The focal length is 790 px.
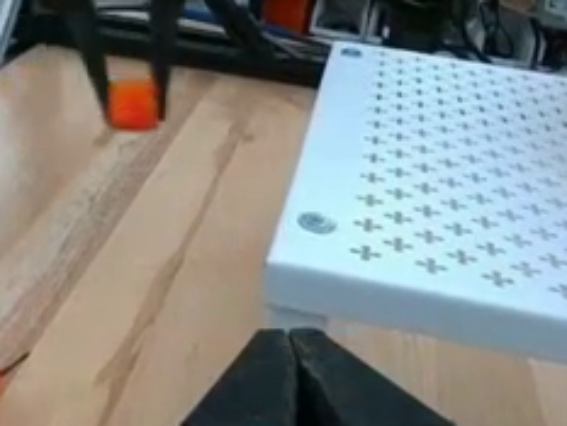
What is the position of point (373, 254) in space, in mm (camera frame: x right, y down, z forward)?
(21, 10, 197)

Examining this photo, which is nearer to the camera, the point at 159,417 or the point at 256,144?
the point at 159,417

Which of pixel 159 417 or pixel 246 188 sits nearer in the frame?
pixel 159 417

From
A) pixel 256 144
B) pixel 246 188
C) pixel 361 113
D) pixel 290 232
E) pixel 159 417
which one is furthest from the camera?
pixel 256 144

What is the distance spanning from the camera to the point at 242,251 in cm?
46.5

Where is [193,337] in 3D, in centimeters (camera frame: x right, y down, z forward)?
(-4.5, 6.1, 38.1)

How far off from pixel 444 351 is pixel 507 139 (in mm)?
152

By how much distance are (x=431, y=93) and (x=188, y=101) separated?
1.272 ft

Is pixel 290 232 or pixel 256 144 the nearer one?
pixel 290 232

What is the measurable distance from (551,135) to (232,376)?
23.8 cm

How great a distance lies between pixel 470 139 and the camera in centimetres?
28.4

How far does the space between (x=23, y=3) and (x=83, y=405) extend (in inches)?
20.76

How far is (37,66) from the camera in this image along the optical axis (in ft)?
2.346

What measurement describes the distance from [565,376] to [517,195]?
0.637ft

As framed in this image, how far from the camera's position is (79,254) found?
17.05 inches

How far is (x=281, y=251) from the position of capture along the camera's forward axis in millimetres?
191

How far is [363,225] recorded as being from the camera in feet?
0.689

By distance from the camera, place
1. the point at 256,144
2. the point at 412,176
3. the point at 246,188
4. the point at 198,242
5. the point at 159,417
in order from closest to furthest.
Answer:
the point at 412,176, the point at 159,417, the point at 198,242, the point at 246,188, the point at 256,144

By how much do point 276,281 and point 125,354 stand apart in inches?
7.64

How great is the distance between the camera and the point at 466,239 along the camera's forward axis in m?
0.212

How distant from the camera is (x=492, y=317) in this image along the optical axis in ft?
0.604

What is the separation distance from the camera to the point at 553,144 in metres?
0.291

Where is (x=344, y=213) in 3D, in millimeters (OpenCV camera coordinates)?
(16, 0, 216)
